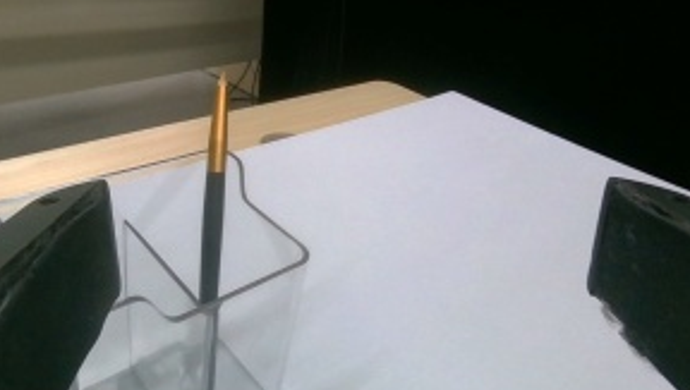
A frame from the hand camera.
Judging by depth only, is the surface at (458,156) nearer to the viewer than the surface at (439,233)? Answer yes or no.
No
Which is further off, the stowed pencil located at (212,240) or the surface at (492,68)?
The surface at (492,68)
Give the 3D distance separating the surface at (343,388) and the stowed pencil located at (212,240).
0.10 m
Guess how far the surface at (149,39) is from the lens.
1.55 m
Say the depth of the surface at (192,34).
1.66 m
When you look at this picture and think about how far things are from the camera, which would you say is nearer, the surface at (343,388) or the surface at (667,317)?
The surface at (667,317)
